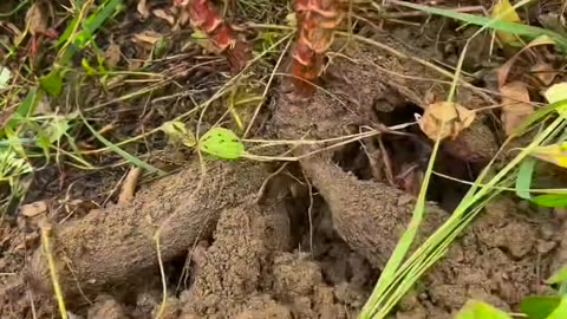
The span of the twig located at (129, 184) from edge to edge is 0.8 cm.
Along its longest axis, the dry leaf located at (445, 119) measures 3.4 cm.
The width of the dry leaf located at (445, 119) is 2.2 cm.
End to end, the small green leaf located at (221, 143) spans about 2.8 cm.
